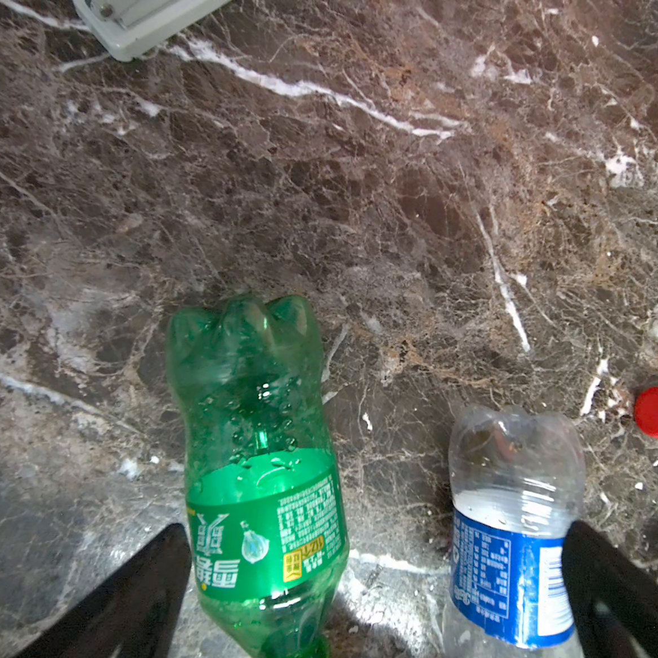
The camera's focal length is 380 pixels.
Operator: With a barrier placed midway between the blue-labelled bottle at (508,527) and the green bottle at (252,457), which side of it in the image, left or right, would the arm reach to grab the green bottle at (252,457)?
A: right
B: left
Robot: B
Operator: Trimming a strip off just one side edge, which side, right or left, would you crop to cut out the blue-labelled bottle at (508,527) but keep the green bottle at (252,457)?
A: right
B: left
Robot: A
